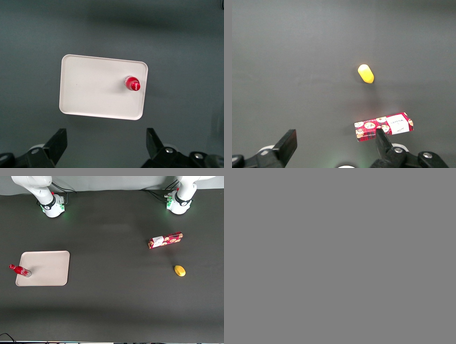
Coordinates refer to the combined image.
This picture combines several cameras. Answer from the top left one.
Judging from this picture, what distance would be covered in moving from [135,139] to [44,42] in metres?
0.591

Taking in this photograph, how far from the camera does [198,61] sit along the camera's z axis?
59.9 cm

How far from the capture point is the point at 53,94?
591 mm

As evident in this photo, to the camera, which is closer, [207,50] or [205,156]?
[205,156]

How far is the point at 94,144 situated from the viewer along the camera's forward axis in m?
0.621

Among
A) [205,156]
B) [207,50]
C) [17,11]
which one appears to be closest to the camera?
[205,156]

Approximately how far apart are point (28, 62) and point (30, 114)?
23.0 cm

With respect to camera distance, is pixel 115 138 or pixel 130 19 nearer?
pixel 130 19

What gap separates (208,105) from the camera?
62.1cm

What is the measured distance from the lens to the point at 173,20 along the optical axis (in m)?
0.576

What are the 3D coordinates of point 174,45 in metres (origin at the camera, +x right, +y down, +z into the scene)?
(0.267, -0.168, 0.588)

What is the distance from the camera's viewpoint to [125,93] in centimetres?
60.3

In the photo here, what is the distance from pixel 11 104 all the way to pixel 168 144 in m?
0.740

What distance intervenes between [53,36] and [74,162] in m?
0.575

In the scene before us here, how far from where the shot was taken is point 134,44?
582mm

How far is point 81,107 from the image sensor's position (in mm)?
603

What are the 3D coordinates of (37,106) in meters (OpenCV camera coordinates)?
(-0.337, 0.098, 0.594)
